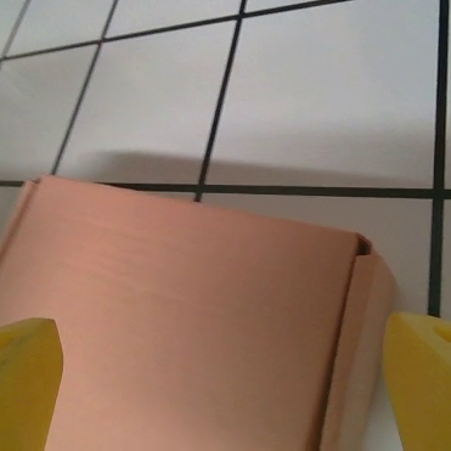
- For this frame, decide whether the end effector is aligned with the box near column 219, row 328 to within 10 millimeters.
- no
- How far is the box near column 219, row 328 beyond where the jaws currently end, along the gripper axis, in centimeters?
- 3.9 centimeters
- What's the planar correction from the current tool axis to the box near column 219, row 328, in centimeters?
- right by 0.1 centimeters and down by 3.6 centimeters
